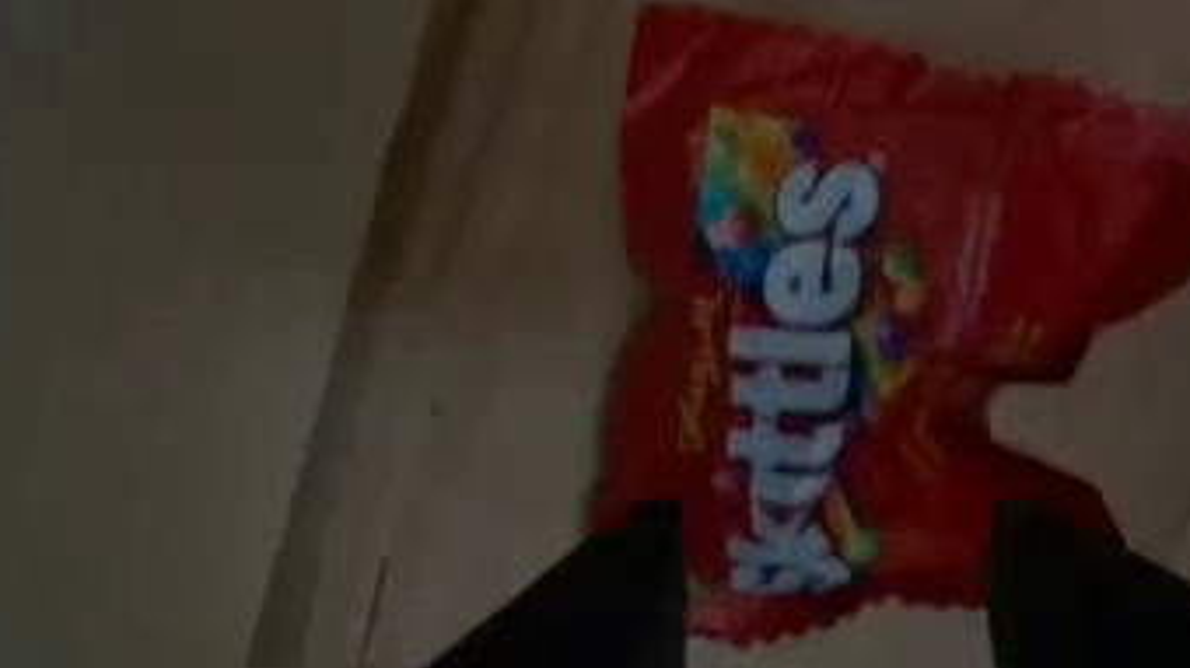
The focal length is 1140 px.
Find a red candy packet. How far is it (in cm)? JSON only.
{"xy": [904, 218], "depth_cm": 12.3}
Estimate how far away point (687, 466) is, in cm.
12.7
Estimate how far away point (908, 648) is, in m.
0.187
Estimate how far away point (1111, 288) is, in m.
0.128
